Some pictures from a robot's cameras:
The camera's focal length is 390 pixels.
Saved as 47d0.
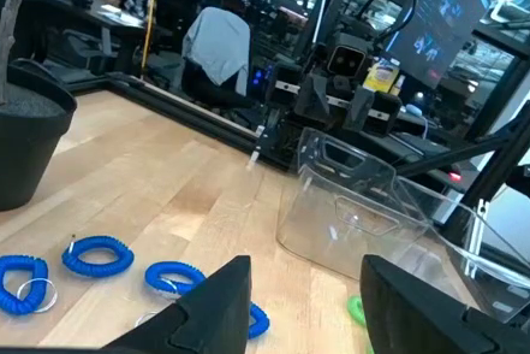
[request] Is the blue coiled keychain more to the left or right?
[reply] Left
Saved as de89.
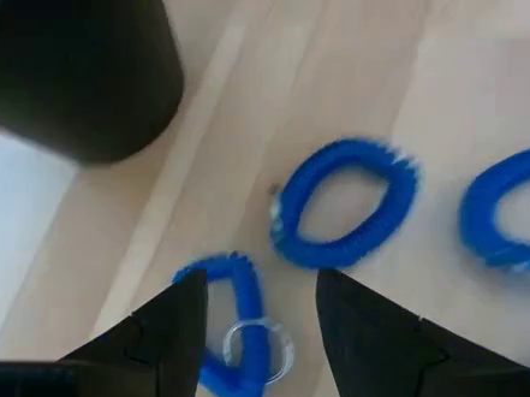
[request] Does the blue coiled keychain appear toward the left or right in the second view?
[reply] Right
